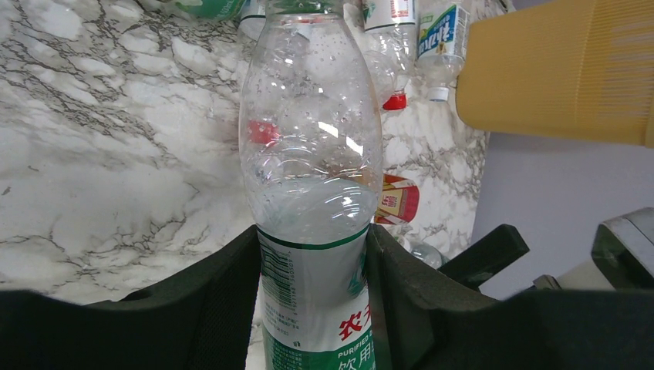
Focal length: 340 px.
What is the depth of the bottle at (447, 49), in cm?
50.6
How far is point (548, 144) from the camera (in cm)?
75.3
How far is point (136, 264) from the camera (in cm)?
27.7
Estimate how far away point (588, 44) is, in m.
0.485
